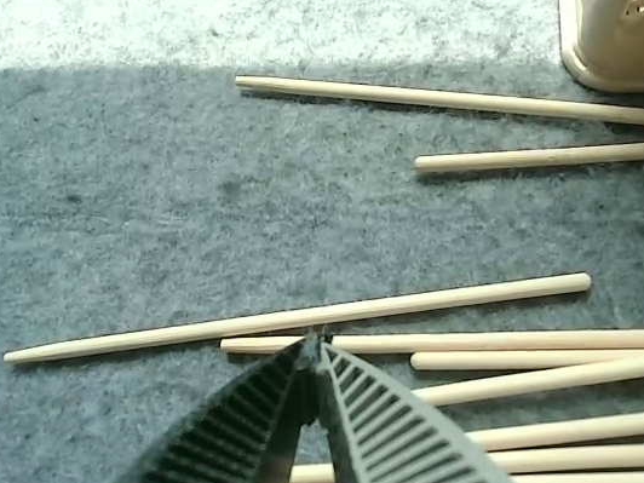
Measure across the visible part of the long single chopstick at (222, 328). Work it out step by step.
True size ≈ 19.2 cm
Edges: (3, 357), (589, 280)
Apparent size = √((589 - 3)² + (357 - 280)²) = 591 px
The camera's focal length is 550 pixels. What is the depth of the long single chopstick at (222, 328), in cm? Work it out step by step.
Depth = focal length × true size / apparent size = 550 × 19.2 / 591 = 17.9 cm
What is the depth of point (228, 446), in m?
0.093
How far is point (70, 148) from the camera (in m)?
0.223
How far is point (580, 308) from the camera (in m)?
0.169
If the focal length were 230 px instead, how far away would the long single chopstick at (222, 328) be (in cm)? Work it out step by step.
Depth = focal length × true size / apparent size = 230 × 19.2 / 591 = 7.5 cm
